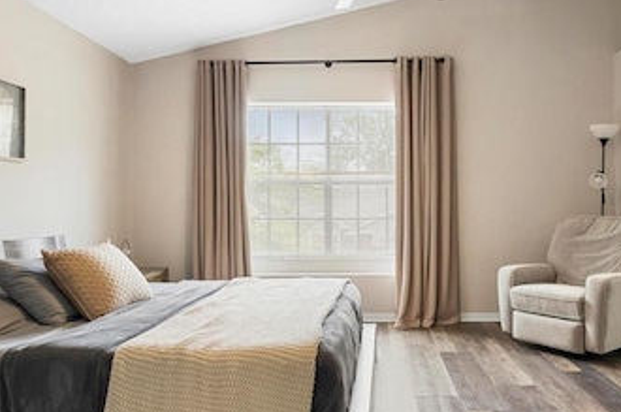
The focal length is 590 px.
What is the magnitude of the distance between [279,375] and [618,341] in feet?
9.59

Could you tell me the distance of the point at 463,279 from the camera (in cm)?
525

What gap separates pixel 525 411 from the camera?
2.94m

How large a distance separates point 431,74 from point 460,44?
421 millimetres

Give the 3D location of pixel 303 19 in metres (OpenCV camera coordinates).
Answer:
(-0.04, -1.65, 5.37)

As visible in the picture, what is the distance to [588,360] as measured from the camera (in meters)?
3.92

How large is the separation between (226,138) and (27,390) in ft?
11.4

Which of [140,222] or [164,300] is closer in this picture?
[164,300]

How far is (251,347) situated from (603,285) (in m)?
2.77

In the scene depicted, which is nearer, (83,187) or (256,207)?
(83,187)

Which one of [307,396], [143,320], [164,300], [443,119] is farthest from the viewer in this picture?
[443,119]

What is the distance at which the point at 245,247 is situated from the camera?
534 cm

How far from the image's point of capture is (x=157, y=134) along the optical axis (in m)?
5.62

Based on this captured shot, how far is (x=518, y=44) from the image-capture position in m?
5.24

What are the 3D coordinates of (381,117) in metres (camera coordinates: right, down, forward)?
(0.67, -0.82, 5.53)

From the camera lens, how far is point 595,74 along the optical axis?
5148 mm

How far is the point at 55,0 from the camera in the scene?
13.4 ft

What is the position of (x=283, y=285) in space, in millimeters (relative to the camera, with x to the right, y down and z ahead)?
(-155, 490, 3689)

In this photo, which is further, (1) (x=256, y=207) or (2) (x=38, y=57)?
(1) (x=256, y=207)

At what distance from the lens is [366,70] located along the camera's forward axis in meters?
5.41

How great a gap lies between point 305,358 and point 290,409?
173mm

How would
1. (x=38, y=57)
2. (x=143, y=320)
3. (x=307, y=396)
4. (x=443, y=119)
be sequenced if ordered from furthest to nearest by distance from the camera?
(x=443, y=119) > (x=38, y=57) > (x=143, y=320) > (x=307, y=396)

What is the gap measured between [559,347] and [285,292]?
2.04 m
